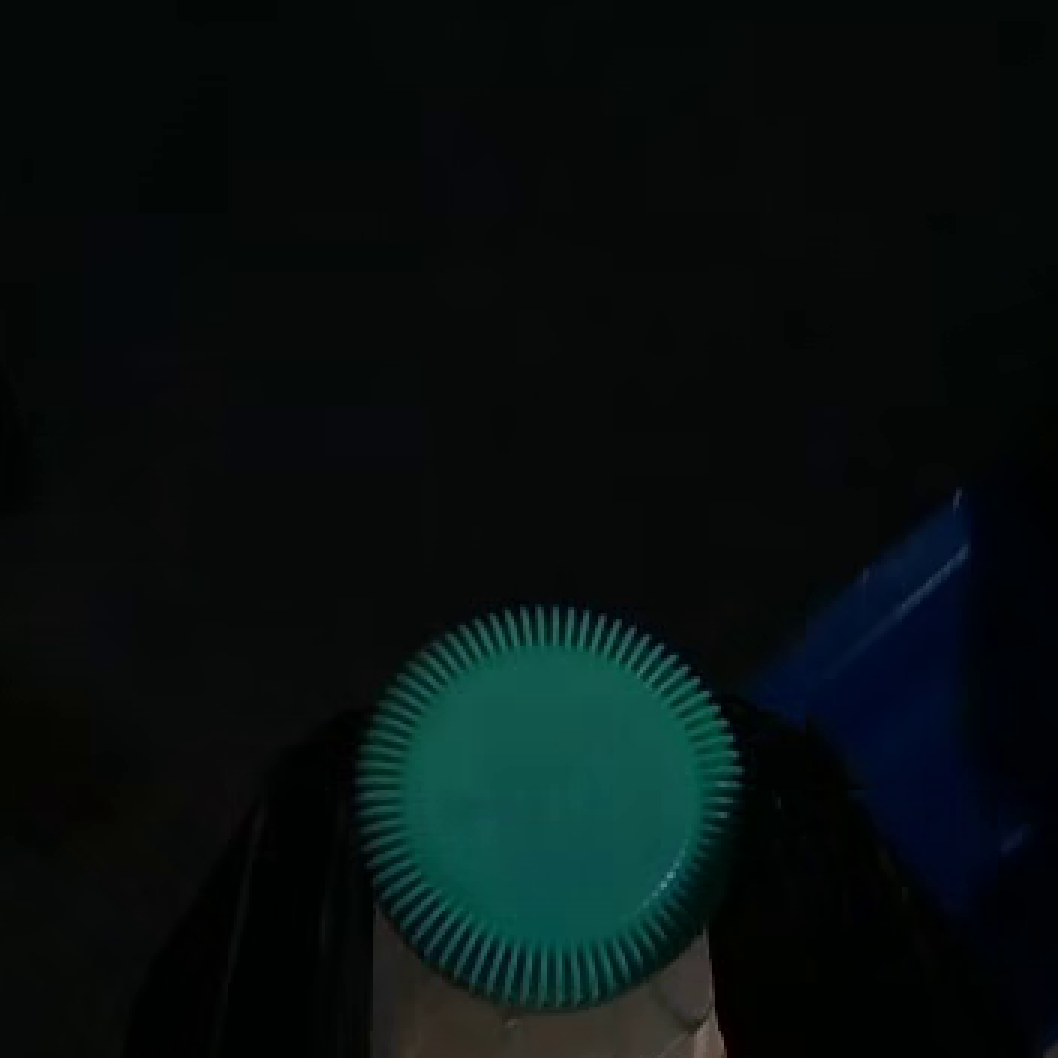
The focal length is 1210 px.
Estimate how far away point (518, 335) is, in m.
0.603
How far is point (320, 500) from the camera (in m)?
0.602
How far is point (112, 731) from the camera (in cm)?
60.3
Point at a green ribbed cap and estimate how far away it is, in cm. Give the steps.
Pixel: (551, 767)
Opposite edges: (501, 999), (585, 611)
Apparent span = sqrt((585 - 501)^2 + (999 - 611)^2) = 397 px
True span ≈ 2.9 cm
Distance from the camera = focal length * true span / apparent span = 1210 * 2.9 / 397 = 8.8 cm
